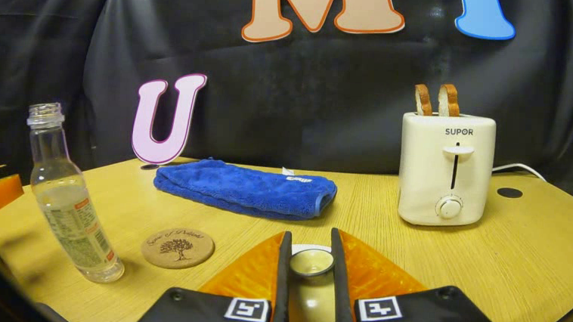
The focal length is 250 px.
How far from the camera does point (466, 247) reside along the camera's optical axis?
0.235 metres

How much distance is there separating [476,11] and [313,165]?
26.00 inches

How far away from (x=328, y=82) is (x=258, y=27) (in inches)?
9.63

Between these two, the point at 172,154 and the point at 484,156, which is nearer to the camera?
the point at 484,156

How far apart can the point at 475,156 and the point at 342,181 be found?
13.65 inches

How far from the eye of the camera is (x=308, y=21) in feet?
1.585

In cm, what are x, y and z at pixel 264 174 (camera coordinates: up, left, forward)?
(-3.3, 4.8, 52.0)

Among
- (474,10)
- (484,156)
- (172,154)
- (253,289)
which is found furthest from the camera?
(172,154)

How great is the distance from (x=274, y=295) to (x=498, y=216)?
1.342ft

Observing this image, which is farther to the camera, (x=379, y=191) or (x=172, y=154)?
(x=172, y=154)

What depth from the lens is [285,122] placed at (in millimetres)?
645

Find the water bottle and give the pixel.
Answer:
(69,207)

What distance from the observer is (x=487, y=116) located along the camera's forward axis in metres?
0.440

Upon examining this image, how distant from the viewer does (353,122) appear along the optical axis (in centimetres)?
58.5

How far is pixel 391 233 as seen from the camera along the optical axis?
31.1 centimetres

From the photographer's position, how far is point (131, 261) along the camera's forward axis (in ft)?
0.773

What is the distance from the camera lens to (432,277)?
201 mm

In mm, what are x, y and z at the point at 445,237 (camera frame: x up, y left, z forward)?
(-132, -217, 273)
